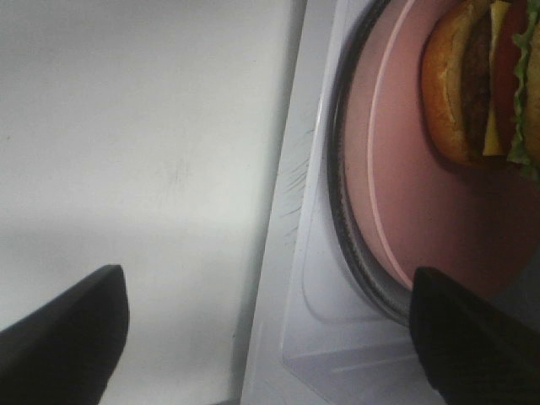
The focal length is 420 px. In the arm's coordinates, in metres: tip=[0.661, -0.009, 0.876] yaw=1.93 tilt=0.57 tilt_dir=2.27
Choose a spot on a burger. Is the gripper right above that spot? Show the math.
Burger: at (481, 59)
Spot straight below the gripper: (142, 208)
Gap right in the picture ≈ 0.157 m
Gap up in the picture ≈ 0.079 m
Picture right, in the arm's axes = (cos(yaw), sin(yaw)) = (cos(1.93), sin(1.93)) = (-0.352, 0.936)
Picture up, in the arm's axes = (-sin(yaw), cos(yaw)) = (-0.936, -0.352)
Move = gap right × picture right + gap up × picture up = 0.157 × (-0.352, 0.936) + 0.079 × (-0.936, -0.352) = (-0.129, 0.119) m
Target = tip + move = (0.661, -0.009) + (-0.129, 0.119) = (0.532, 0.110) m
Length of the move = √((-0.129)² + 0.119²) = 0.176 m
Lined up (within 0.02 m)? 0.176 ≥ 0.02, so no
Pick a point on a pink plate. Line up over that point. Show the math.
Pink plate: at (426, 210)
Spot straight below the gripper: (142, 208)
Gap right in the picture ≈ 0.166 m
Gap up in the picture ≈ -0.011 m
Picture right, in the arm's axes = (cos(yaw), sin(yaw)) = (cos(1.93), sin(1.93)) = (-0.352, 0.936)
Picture up, in the arm's axes = (-sin(yaw), cos(yaw)) = (-0.936, -0.352)
Move = gap right × picture right + gap up × picture up = 0.166 × (-0.352, 0.936) + (-0.011) × (-0.936, -0.352) = (-0.048, 0.159) m
Target = tip + move = (0.661, -0.009) + (-0.048, 0.159) = (0.613, 0.150) m
Length of the move = √((-0.048)² + 0.159²) = 0.166 m
Lined up already (within 0.02 m)? 0.166 ≥ 0.02, so no
